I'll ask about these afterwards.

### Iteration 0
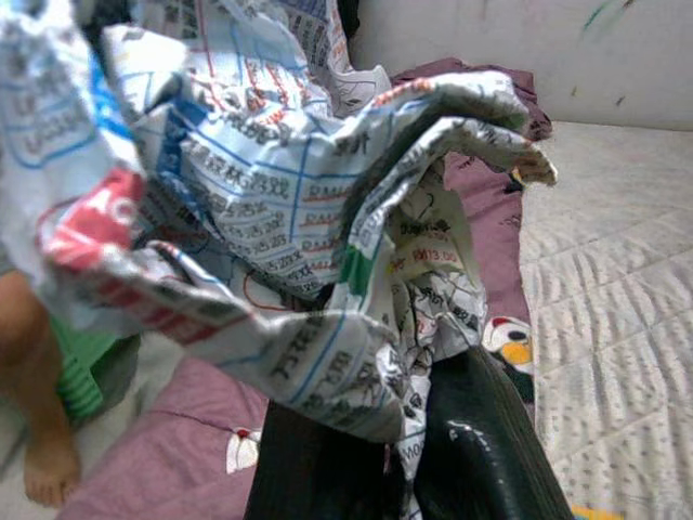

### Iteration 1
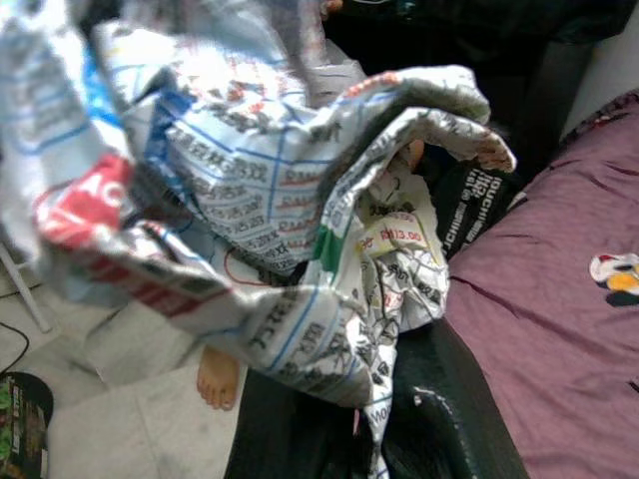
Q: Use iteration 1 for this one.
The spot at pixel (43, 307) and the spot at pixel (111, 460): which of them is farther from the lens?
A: the spot at pixel (43, 307)
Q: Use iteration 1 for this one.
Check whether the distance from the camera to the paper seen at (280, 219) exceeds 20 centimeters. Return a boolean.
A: false
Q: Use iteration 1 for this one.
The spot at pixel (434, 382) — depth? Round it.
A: 6 centimeters
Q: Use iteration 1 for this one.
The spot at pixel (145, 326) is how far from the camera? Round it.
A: 107 centimeters
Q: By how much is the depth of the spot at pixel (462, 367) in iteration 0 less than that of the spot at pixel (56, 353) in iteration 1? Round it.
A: 95 centimeters
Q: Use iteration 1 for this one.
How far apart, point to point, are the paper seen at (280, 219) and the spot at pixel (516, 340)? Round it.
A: 51 centimeters
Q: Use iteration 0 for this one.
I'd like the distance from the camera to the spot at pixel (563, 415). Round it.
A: 49 centimeters
